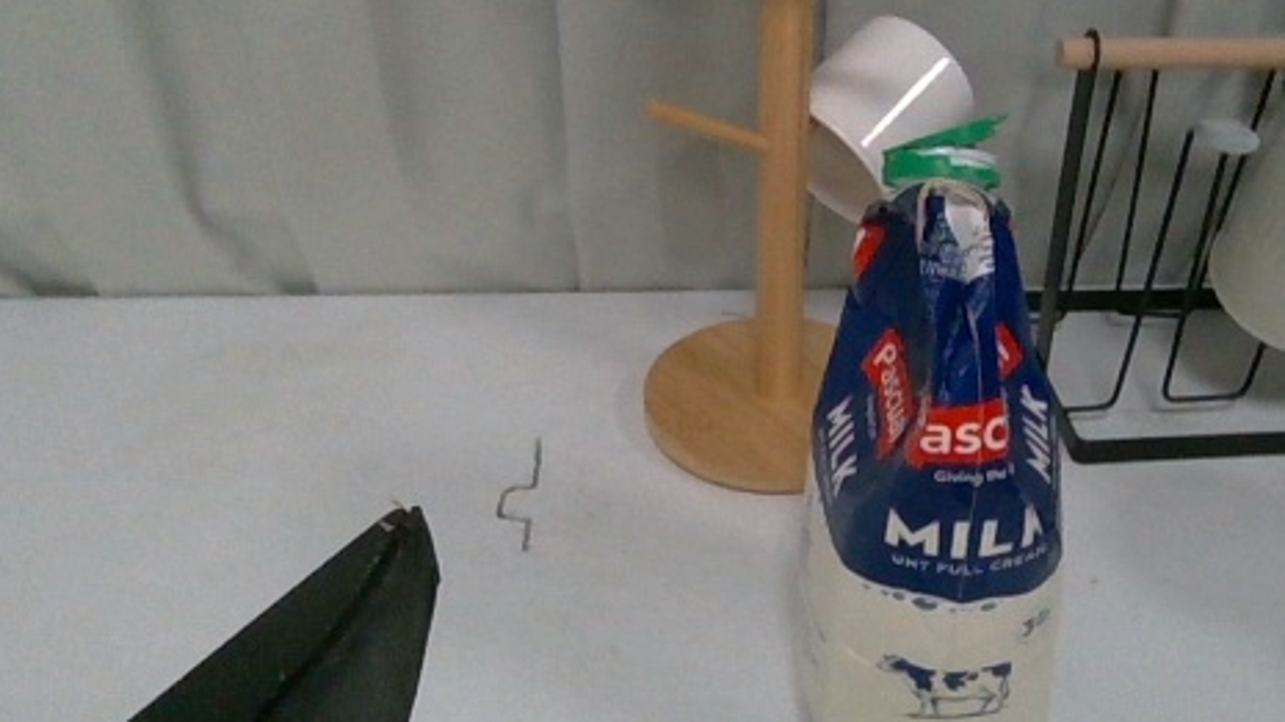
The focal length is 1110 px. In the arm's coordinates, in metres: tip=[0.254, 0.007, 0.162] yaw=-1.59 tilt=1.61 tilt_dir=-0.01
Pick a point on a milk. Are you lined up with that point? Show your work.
Milk: pixel (932, 504)
Where the gripper would land if lowered vertically: below the picture
Offset right in the picture ≈ 0.035 m
Offset up in the picture ≈ 0.132 m
Picture right, in the arm's axes = (cos(yaw), sin(yaw)) = (cos(-1.59), sin(-1.59)) = (-0.019, -1.000)
Picture up, in the arm's axes = (-sin(yaw), cos(yaw)) = (1.000, -0.019)
Move = offset right * picture right + offset up * picture up = 0.035 * (-0.019, -1.000) + 0.132 * (1.000, -0.019) = (0.131, -0.038) m
New position = tip + move = (0.254, 0.007) + (0.131, -0.038) = (0.385, -0.031) m
Length of the move = sqrt(0.131^2 + (-0.038)^2) = 0.136 m
Lined up (within 0.02 m)? 0.136 >= 0.02, so no
